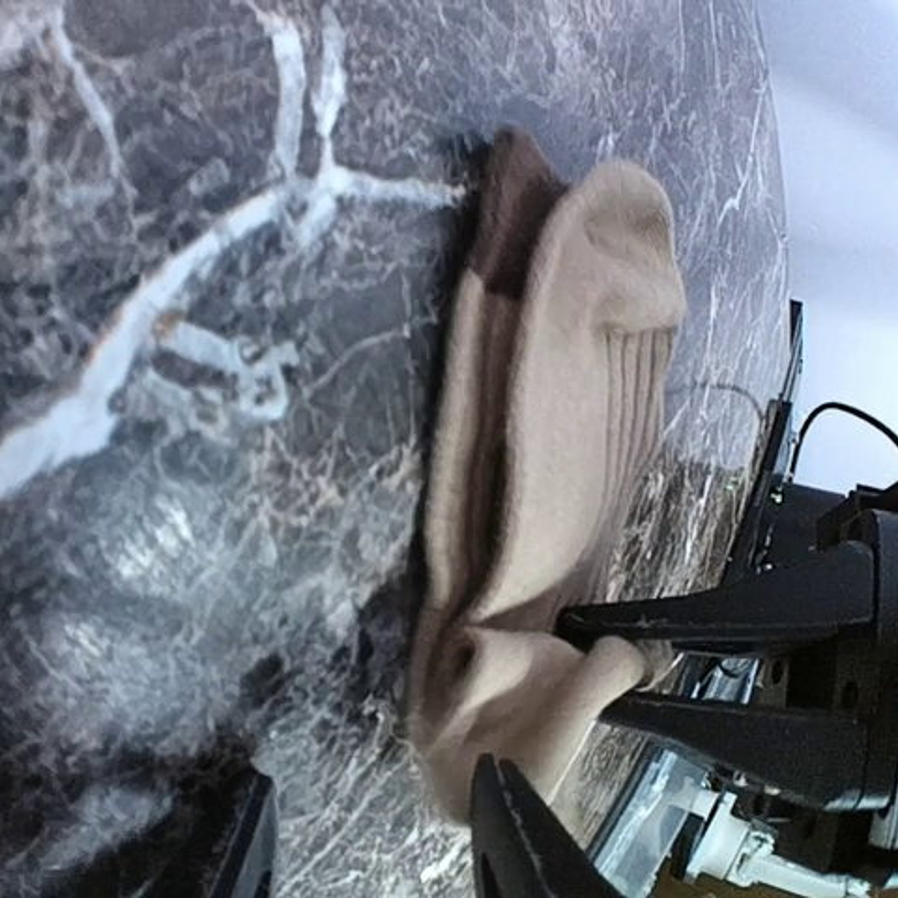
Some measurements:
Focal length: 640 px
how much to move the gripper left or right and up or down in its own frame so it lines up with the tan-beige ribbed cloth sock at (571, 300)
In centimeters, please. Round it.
right 4 cm and up 7 cm

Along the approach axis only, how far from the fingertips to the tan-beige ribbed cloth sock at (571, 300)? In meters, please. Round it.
about 0.05 m

